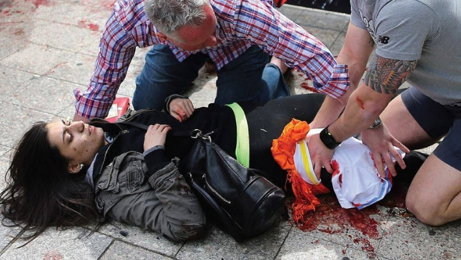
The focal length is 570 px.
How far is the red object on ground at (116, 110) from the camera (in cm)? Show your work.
Edges: (125, 96), (112, 122)
Real size ≈ 18.6 cm
Size in the image = √((125 − 112)² + (122 − 96)²) = 29 px
Distance from the camera = focal length × real size / size in the image = 570 × 18.6 / 29 = 365.6 cm
